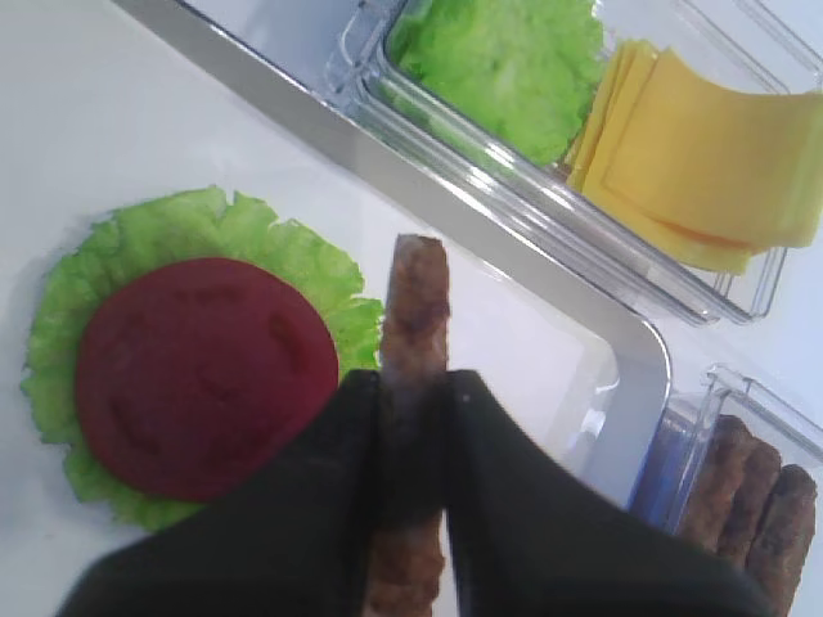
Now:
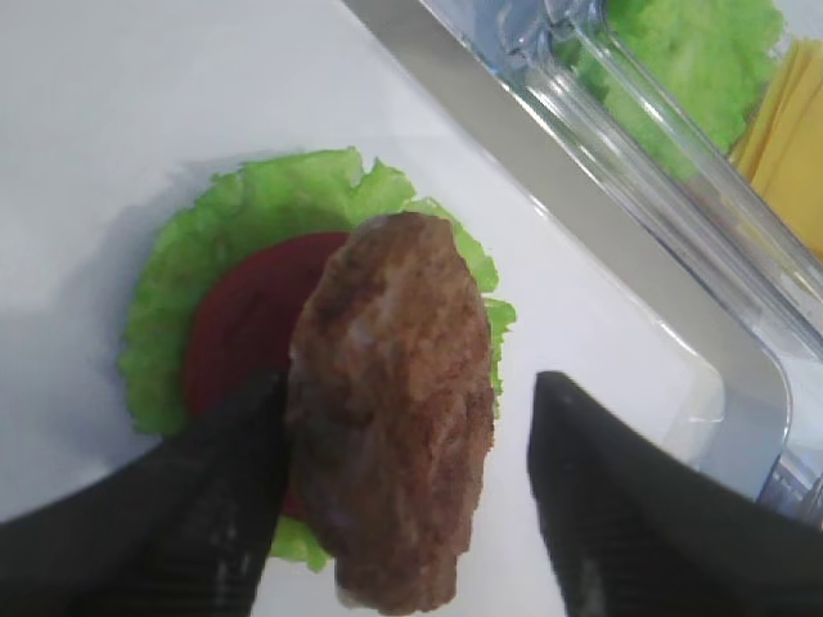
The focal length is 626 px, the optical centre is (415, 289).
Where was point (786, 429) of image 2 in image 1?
[668, 384]
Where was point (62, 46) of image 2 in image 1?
out of view
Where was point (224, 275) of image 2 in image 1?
[106, 304]
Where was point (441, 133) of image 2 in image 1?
[307, 164]
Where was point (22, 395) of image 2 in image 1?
out of view
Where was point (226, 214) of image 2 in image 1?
[107, 254]
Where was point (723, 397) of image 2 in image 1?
[615, 365]
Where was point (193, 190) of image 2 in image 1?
[85, 240]
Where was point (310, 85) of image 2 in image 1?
[181, 140]
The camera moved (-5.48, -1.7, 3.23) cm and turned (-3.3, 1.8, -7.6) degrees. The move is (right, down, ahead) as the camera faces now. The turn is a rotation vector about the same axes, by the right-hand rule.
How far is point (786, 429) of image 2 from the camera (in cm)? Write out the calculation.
In image 1: (668, 384)
Lens distortion: small
Corrected for the turn = (668, 384) rotated by (3.3, -1.8, 7.6) degrees = (631, 377)
Parallax in x = 631 - 786 = -155 px
Pixels from centre = 631 - 415 = 216 px
Depth = (focal length * move right - pixels from centre * move ahead) / parallax = (626 * (-5.48) - 216 * 3.23) / (-155) = (-3430.48 - 697.68) / (-155) = -4128.16 / (-155) = 26.6 cm
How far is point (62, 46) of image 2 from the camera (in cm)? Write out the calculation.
In image 1: out of view, so can't triangulate
Depth: about 17.5 cm
